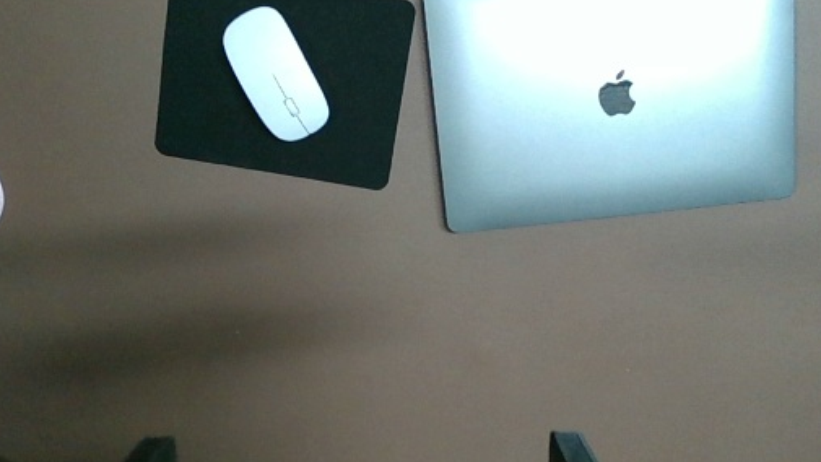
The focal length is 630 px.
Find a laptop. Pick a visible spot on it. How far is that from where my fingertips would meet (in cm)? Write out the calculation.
Where the fingertips would meet: at (367, 448), depth ≈ 16.4 cm
Laptop: at (616, 88), depth ≈ 53.0 cm
Ahead = object depth - fingertip depth = 53.0 - 16.4 = 36.6 cm
Right of the fingertips ≈ 18.8 cm
Down from the fingertips ≈ -16.5 cm
Total distance = sqrt(ahead^2 + right^2 + down^2) = sqrt(36.6^2 + 18.8^2 + (-16.5)^2) = 44.3 cm
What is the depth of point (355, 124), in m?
0.545
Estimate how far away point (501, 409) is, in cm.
59.2
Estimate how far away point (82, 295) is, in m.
0.578
